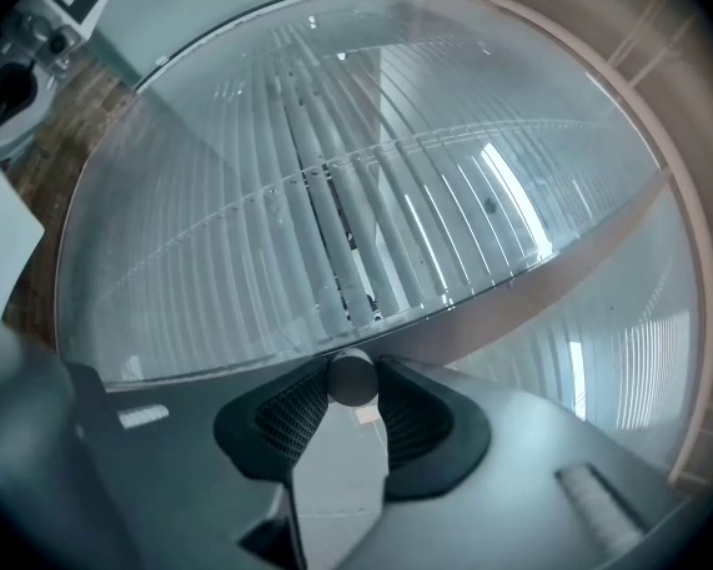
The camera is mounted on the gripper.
the small round control knob at x=352, y=377 camera depth = 10.7 cm
camera range to the spot at pixel x=451, y=353 = 11.3 cm
distance from camera to the spot at pixel x=360, y=404 = 10.9 cm
the spot at pixel x=351, y=388 observed depth = 10.9 cm
lens-to-spot at pixel x=342, y=361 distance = 10.3 cm
estimated depth of the spot at pixel x=334, y=392 = 10.8 cm
